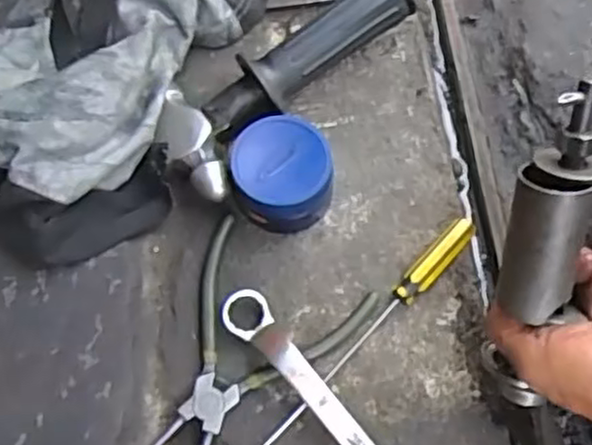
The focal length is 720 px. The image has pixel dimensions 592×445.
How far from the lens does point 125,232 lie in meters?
0.46

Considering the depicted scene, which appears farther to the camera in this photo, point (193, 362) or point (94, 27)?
point (94, 27)

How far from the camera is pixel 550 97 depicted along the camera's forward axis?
1.678 feet

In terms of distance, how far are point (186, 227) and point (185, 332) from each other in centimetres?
6.9

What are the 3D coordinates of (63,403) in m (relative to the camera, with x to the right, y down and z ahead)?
(-0.135, 0.105, 0.422)

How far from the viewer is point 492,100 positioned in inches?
20.57

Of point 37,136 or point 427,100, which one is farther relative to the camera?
point 427,100

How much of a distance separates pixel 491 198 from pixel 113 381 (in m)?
0.27

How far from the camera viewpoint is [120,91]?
43.7 centimetres

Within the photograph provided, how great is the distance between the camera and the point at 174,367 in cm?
43.7

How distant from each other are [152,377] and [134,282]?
2.37 inches

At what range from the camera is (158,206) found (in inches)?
18.51

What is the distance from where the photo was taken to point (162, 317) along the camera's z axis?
0.45 metres

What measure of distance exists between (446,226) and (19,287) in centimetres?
26.9

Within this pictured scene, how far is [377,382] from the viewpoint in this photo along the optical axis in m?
0.43

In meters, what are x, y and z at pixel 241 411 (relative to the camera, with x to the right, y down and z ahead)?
(-0.032, 0.111, 0.422)

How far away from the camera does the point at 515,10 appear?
0.54 meters

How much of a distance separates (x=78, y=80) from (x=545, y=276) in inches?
10.92

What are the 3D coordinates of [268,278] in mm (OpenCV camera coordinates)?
(-17, 35, 452)

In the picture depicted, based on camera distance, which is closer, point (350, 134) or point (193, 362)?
point (193, 362)

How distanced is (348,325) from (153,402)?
12.4 centimetres
